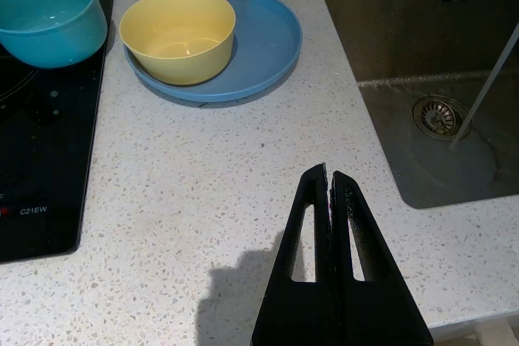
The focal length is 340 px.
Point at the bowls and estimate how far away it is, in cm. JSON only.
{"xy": [179, 39], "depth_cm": 39.5}
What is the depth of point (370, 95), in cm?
67.2
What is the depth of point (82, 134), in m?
0.332
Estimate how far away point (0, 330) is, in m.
0.246
